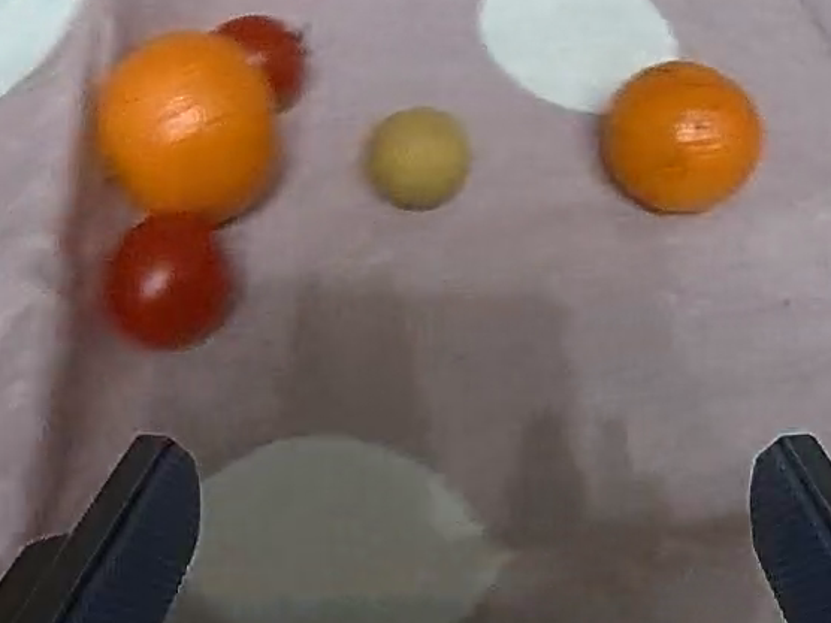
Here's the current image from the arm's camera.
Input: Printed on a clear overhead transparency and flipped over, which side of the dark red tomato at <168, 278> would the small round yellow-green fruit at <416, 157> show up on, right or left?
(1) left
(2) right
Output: (1)
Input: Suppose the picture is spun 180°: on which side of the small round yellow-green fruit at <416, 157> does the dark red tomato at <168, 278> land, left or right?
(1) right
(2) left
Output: (1)
